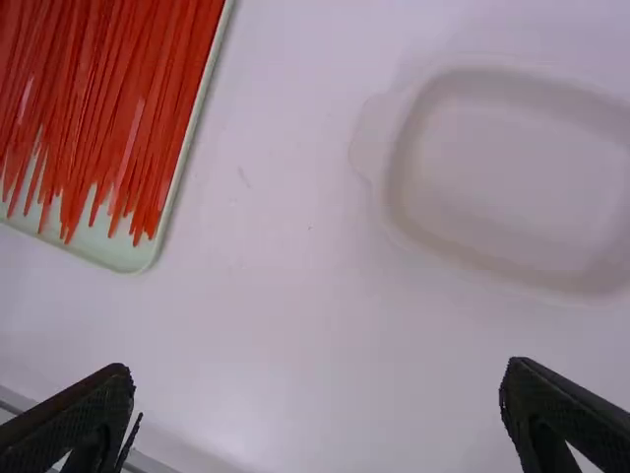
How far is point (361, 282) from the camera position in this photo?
0.315 m

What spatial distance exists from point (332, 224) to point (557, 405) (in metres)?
0.249

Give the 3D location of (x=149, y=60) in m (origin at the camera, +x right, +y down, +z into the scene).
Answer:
(-0.143, -0.154, 0.326)

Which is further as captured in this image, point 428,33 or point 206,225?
point 206,225

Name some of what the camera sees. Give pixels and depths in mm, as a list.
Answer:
- dish [512,168]: 287 mm
- tray [118,258]: 353 mm

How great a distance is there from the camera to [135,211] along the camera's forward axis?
13.44 inches

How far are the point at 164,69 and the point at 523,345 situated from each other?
0.366 metres

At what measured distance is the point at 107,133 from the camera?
0.341m

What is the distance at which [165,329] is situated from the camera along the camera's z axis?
0.351 metres

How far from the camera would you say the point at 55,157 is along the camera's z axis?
0.355 metres

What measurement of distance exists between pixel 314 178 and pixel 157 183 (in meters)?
0.138

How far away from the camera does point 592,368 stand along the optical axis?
288mm

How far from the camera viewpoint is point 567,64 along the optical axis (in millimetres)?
276

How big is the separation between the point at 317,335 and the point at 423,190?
0.481 feet

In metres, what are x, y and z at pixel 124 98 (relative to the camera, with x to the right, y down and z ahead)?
(-0.168, -0.125, 0.335)

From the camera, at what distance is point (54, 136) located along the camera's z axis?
0.353 m

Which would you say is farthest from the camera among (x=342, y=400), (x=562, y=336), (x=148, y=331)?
(x=148, y=331)

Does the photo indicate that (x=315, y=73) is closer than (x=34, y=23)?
Yes
